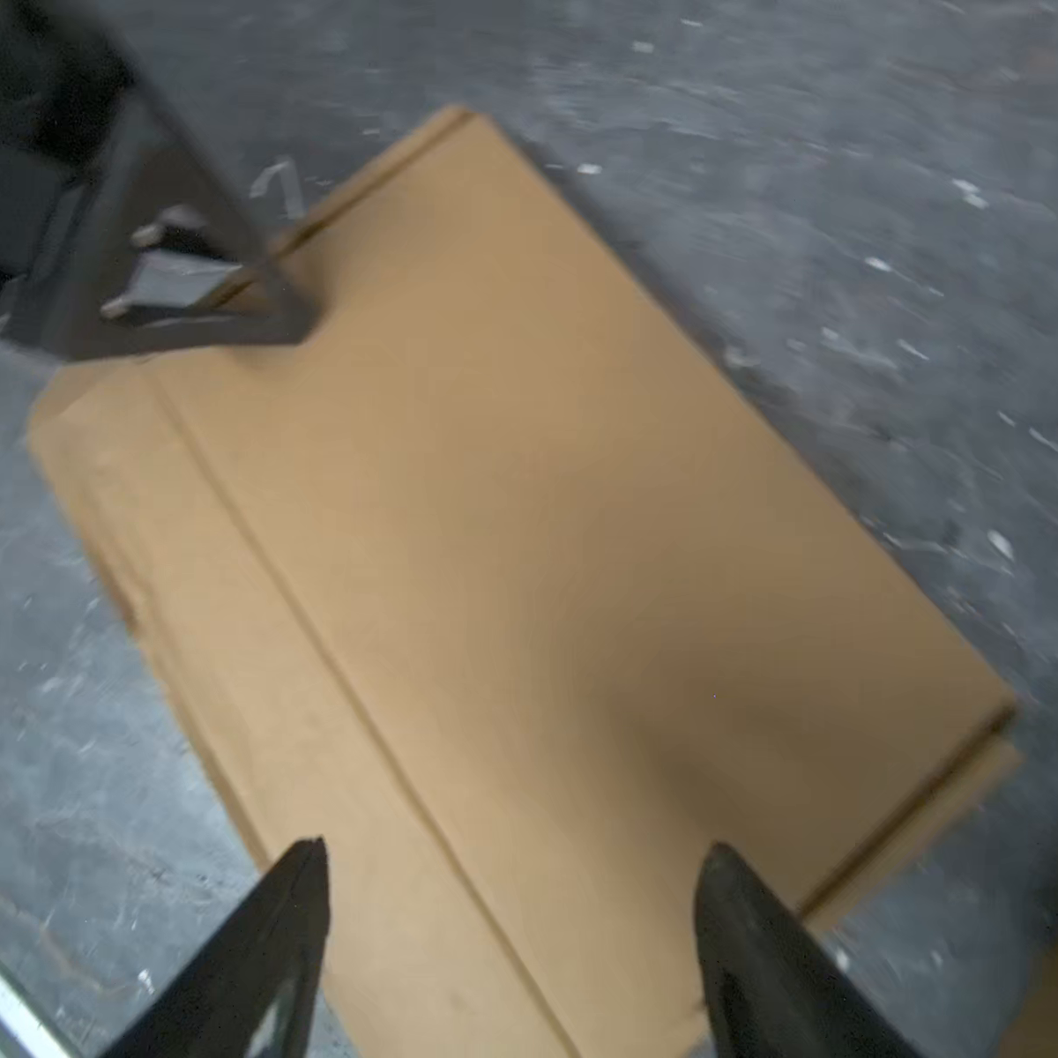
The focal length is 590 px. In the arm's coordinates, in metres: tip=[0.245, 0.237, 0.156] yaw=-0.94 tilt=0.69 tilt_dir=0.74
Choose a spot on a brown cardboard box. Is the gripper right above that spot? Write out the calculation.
Brown cardboard box: at (533, 641)
Going straight down, the gripper lands at: (530, 775)
Offset right in the picture ≈ 0.001 m
Offset up in the picture ≈ 0.039 m
Picture right, in the arm's axes = (cos(yaw), sin(yaw)) = (cos(-0.94), sin(-0.94)) = (0.590, -0.808)
Picture up, in the arm's axes = (-sin(yaw), cos(yaw)) = (0.808, 0.590)
Move = offset right * picture right + offset up * picture up = 0.001 * (0.590, -0.808) + 0.039 * (0.808, 0.590) = (0.032, 0.022) m
New position = tip + move = (0.245, 0.237) + (0.032, 0.022) = (0.277, 0.259) m
Distance to move = sqrt(0.032^2 + 0.022^2) = 0.039 m
Lined up (within 0.02 m)? 0.039 >= 0.02, so no
